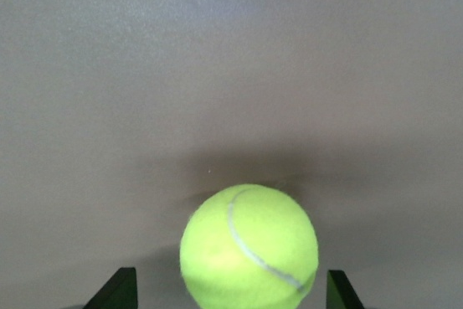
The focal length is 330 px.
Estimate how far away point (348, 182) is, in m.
0.181
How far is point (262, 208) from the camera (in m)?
0.125
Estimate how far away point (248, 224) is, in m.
0.120
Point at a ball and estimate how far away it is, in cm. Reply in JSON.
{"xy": [249, 249], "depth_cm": 11.7}
